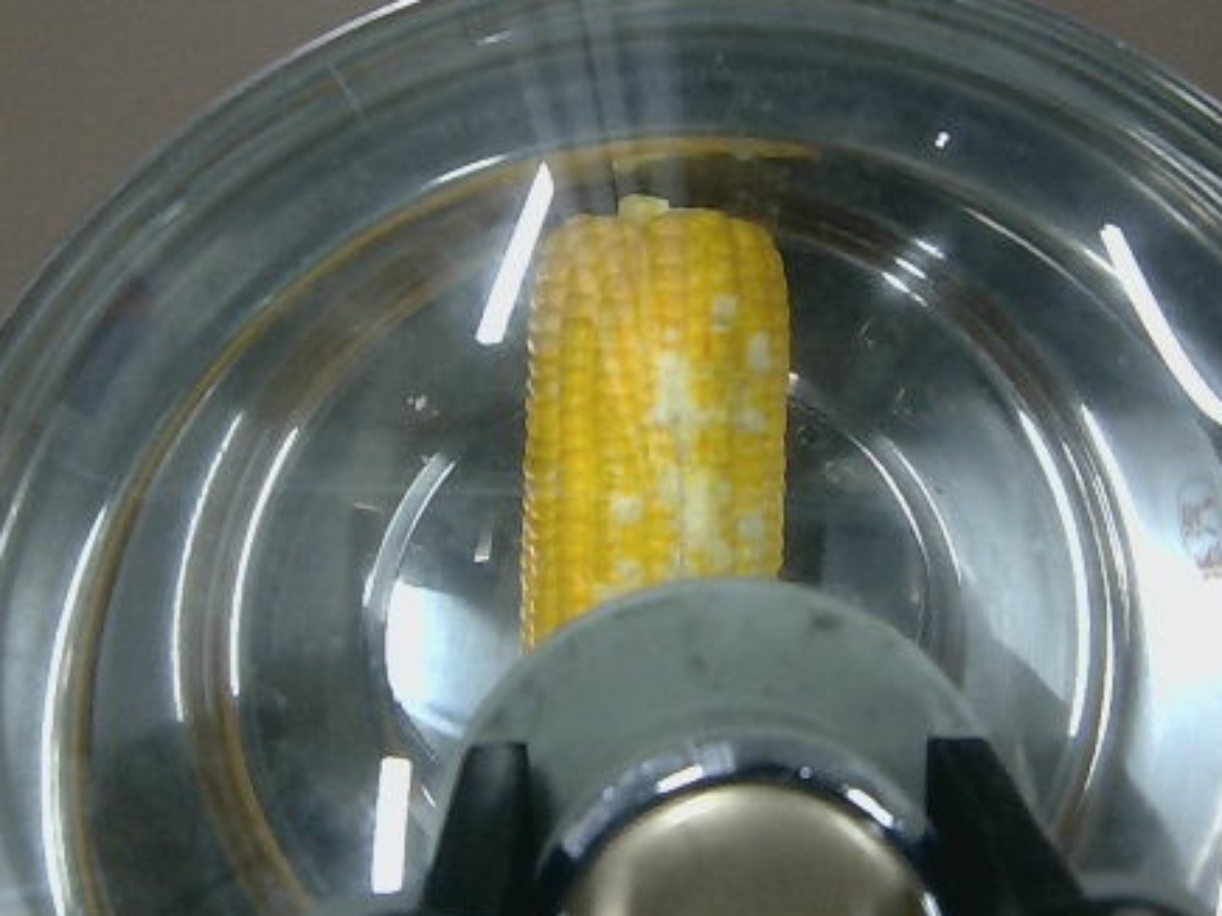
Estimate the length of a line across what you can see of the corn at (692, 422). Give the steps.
True size ~ 4.8 cm
Opposite edges: (529, 418), (782, 425)
Apparent size = sqrt((782 - 529)**2 + (425 - 418)**2) = 253 px
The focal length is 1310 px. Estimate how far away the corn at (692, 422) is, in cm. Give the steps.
Depth = focal length * true size / apparent size = 1310 * 4.8 / 253 = 24.9 cm
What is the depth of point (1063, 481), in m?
0.27
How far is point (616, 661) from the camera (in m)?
0.15
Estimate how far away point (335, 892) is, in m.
0.26
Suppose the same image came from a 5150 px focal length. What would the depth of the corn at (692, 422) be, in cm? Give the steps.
Depth = focal length * true size / apparent size = 5150 * 4.8 / 253 = 97.7 cm
